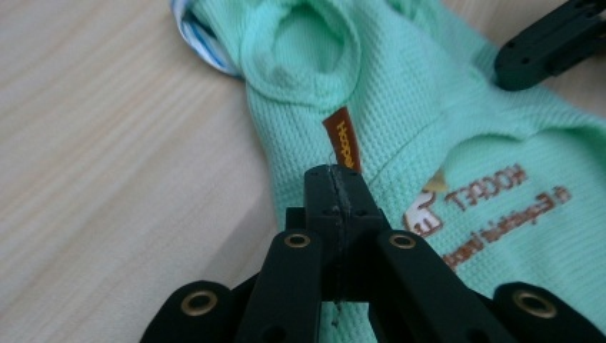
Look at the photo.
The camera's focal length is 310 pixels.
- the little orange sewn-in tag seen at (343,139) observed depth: 4.7 inches
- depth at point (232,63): 6.0 inches
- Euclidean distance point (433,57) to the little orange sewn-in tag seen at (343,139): 2.7 inches
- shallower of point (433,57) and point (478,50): point (433,57)
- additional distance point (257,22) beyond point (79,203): 1.4 inches
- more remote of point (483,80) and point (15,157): point (483,80)
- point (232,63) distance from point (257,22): 1.1 inches
